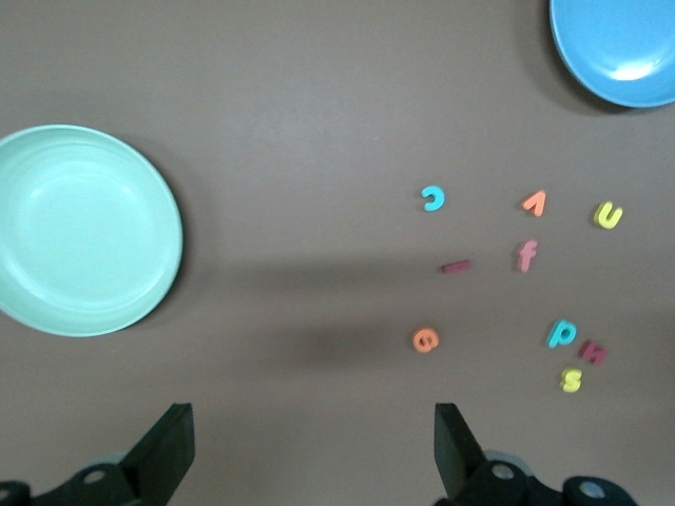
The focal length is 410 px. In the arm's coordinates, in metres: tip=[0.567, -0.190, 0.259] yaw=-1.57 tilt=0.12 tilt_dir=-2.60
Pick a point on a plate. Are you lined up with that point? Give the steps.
Plate: at (92, 231)
Where the gripper would land: (315, 270)
Gap right in the picture ≈ -0.217 m
Gap up in the picture ≈ 0.047 m
Picture right, in the arm's axes = (cos(yaw), sin(yaw)) = (cos(-1.57), sin(-1.57)) = (0.001, -1.000)
Picture up, in the arm's axes = (-sin(yaw), cos(yaw)) = (1.000, 0.001)
Move = gap right × picture right + gap up × picture up = -0.217 × (0.001, -1.000) + 0.047 × (1.000, 0.001) = (0.047, 0.217) m
New position = tip + move = (0.567, -0.190) + (0.047, 0.217) = (0.614, 0.027) m
Distance to move = √(0.047² + 0.217²) = 0.222 m
Lined up (within 0.02 m)? 0.222 ≥ 0.02, so no
